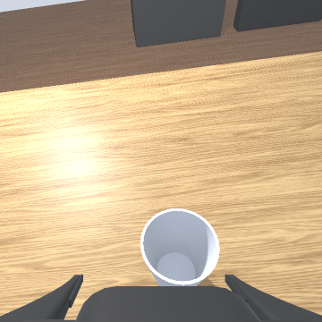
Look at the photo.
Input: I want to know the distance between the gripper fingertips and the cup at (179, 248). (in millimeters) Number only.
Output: 184
